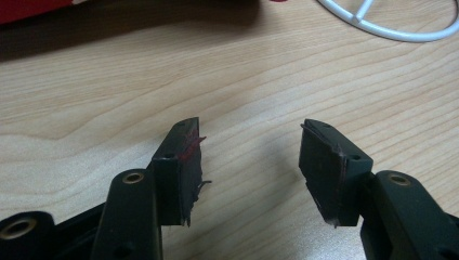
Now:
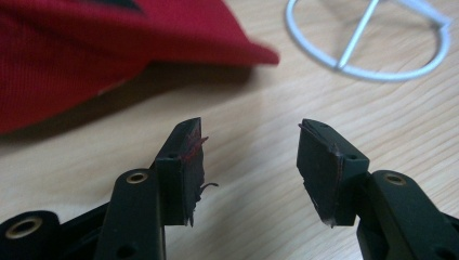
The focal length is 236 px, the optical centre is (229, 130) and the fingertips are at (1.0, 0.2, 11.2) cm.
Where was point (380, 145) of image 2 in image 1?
[396, 103]
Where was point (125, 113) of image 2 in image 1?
[108, 41]
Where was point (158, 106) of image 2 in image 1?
[149, 38]
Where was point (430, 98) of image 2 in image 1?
[449, 61]
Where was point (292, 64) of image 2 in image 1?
[306, 11]
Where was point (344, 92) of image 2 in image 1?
[359, 46]
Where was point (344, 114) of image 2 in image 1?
[358, 68]
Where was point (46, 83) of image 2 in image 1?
out of view
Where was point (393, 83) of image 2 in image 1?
[411, 43]
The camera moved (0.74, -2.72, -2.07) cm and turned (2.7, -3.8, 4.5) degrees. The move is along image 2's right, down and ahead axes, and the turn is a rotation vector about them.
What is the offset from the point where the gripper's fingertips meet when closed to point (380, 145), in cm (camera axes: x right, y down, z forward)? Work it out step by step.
Same point in image 1: (396, 103)
Lens distortion: small
Without the rotation = (396, 103) rotated by (-2.7, 3.8, -4.5) degrees = (417, 99)
Disparity in y = 99 - 145 = -46 px
Pixels from centre = 99 - 130 = -31 px
Depth = (focal length × move down - pixels from centre × move ahead) / disparity = (236 × (-2.72) - (-31) × (-2.07)) / (-46) = (-641.92 - 64.17) / (-46) = -706.09 / (-46) = 15.3 cm
Right of the camera = (x - centre x) × depth / focal length = (380 - 229) × 15.3 / 236 = 9.8 cm
Down from the camera = (y - centre y) × depth / focal length = (145 - 130) × 15.3 / 236 = 1.0 cm
From the fingertips = (right, down, depth) - fingertips = (9.8, 1.0, 15.3) - (1.0, 0.2, 11.2) = (8.8, 0.8, 4.1) cm
Between the fingers? no
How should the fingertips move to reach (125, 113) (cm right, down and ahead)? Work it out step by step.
Same point in image 1: (108, 41)
Lens distortion: small
Without the rotation = (108, 41) rotated by (-2.7, 3.8, -4.5) degrees = (123, 65)
Disparity in y = 65 - 113 = -48 px
Pixels from centre = 65 - 130 = -65 px
Depth = (focal length × move down - pixels from centre × move ahead) / disparity = (236 × (-2.72) - (-65) × (-2.07)) / (-48) = (-641.92 - 134.55) / (-48) = -776.47 / (-48) = 16.2 cm
Right of the camera = (x - centre x) × depth / focal length = (125 - 229) × 16.2 / 236 = -7.1 cm
Down from the camera = (y - centre y) × depth / focal length = (113 - 130) × 16.2 / 236 = -1.2 cm
From the fingertips = (right, down, depth) - fingertips = (-7.1, -1.2, 16.2) - (1.0, 0.2, 11.2) = (-8.1, -1.4, 5.0) cm
Between the fingers? no
